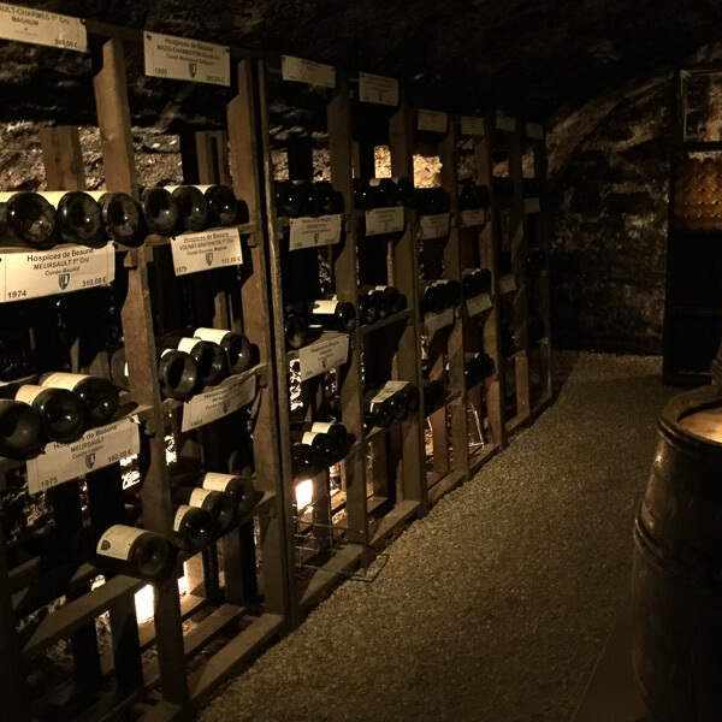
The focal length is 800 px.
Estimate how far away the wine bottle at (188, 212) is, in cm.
216.8
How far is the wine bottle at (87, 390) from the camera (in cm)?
189.7
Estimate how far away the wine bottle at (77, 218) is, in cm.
181.6
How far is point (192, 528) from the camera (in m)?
2.221
